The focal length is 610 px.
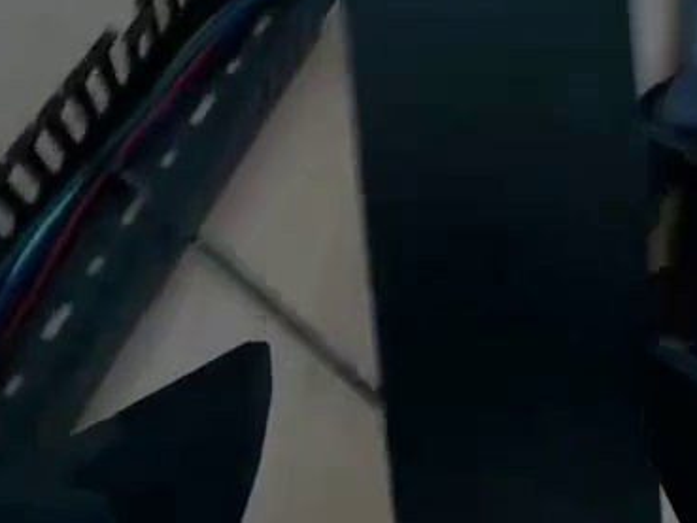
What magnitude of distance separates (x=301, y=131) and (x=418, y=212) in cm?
18.5

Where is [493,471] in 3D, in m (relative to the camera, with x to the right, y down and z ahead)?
(0.025, 0.035, 0.101)

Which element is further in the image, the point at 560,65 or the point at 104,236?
the point at 104,236

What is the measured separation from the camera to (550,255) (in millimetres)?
97

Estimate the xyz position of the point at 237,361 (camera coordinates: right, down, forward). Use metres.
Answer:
(-0.017, 0.016, 0.098)

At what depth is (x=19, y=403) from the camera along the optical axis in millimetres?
209

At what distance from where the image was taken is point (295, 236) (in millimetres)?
257

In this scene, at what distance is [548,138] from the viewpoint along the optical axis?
0.314ft

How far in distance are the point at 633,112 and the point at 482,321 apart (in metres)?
0.041

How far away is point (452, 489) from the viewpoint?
102 mm

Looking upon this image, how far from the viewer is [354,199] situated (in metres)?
0.267

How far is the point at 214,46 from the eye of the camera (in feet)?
0.841

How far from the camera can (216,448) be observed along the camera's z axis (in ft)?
0.276

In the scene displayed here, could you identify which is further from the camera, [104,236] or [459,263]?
[104,236]

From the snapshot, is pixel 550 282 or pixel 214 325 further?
pixel 214 325

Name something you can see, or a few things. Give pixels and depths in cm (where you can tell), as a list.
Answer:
- strip (501,263): 9.8 cm
- thin coloured cables (29,282)

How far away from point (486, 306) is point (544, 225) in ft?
0.053

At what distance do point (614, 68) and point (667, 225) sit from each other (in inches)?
7.94
